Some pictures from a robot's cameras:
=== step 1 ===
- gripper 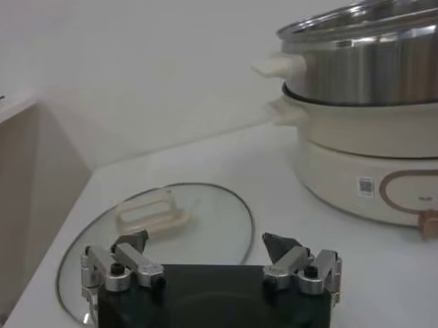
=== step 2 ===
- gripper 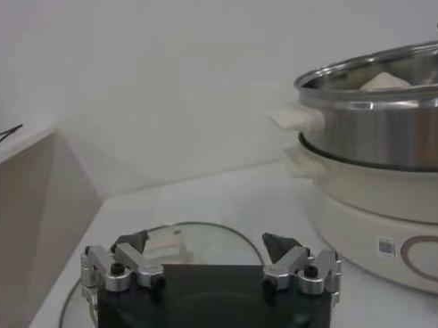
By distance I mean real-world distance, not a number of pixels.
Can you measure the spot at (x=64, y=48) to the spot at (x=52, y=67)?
0.052 m.
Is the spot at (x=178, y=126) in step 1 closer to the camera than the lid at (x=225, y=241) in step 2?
No.
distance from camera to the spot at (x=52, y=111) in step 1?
0.652 m.
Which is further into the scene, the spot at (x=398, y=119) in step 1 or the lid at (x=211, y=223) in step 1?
The lid at (x=211, y=223) in step 1.
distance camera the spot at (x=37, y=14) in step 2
0.570 m.
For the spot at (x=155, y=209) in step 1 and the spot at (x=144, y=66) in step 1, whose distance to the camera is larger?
The spot at (x=144, y=66) in step 1.
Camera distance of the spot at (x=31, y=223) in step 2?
0.736 m.
